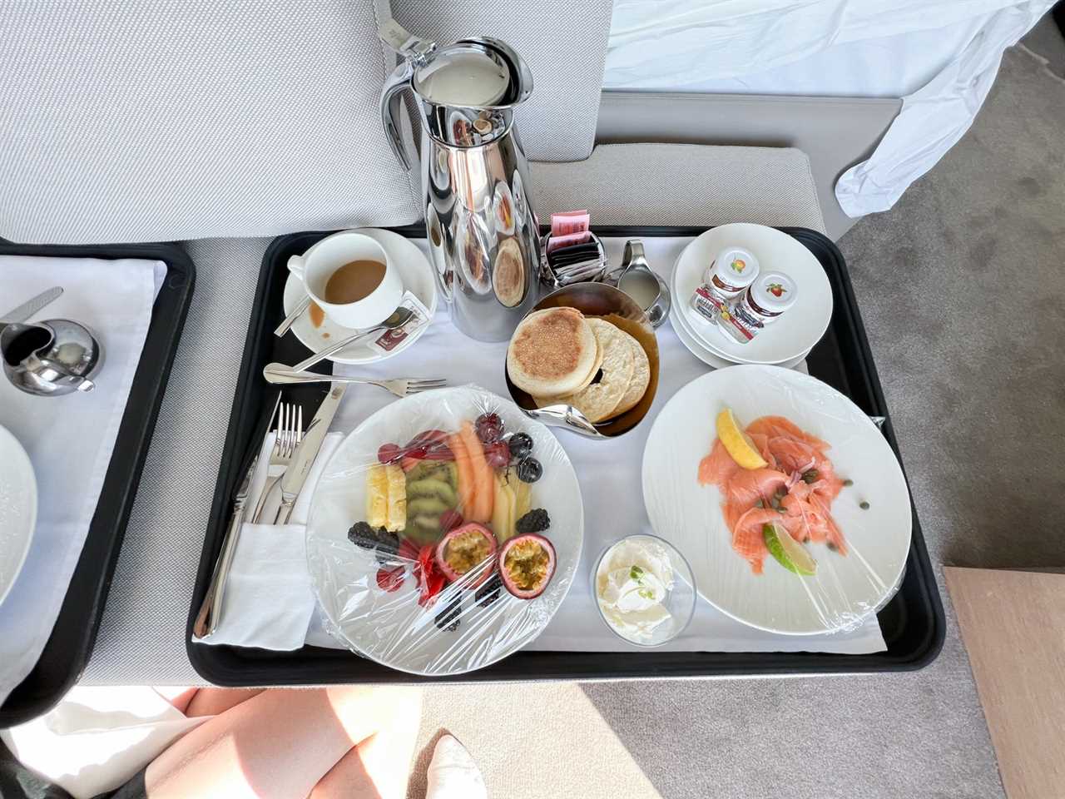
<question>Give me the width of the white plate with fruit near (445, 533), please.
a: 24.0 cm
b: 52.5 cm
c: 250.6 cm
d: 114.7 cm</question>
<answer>a</answer>
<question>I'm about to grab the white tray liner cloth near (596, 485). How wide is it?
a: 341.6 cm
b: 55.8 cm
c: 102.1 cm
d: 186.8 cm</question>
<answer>b</answer>
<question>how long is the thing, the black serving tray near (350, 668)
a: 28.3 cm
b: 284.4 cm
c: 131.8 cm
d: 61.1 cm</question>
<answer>d</answer>
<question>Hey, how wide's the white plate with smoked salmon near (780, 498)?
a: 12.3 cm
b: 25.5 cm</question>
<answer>b</answer>
